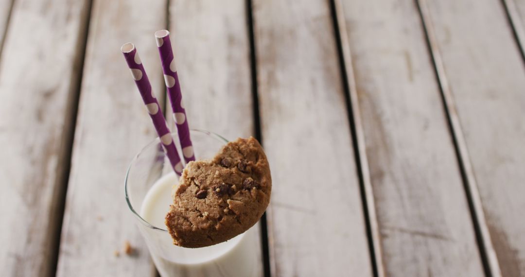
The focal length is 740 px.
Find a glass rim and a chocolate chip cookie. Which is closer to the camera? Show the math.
Glass rim: pixel (136, 157), depth ≈ 49.1 cm
Chocolate chip cookie: pixel (220, 196), depth ≈ 43.5 cm
Depths: 43.5 < 49.1
Closer: chocolate chip cookie
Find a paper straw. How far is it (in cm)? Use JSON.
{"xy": [175, 93], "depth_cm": 44.2}
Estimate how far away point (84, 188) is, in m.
0.579
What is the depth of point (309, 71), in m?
0.648
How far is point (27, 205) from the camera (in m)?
0.569
